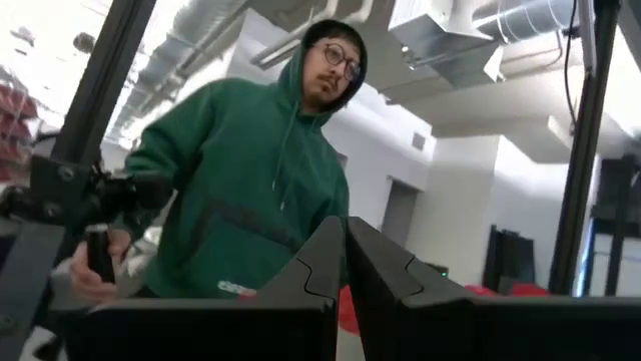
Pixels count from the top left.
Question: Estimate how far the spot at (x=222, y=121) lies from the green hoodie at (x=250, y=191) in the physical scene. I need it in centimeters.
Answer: 16.4 cm.

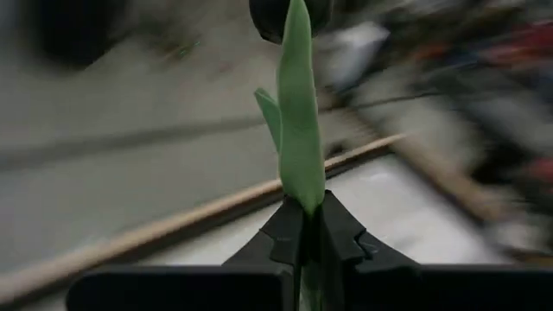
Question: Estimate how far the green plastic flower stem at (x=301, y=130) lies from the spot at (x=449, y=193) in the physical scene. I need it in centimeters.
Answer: 66.9 cm.

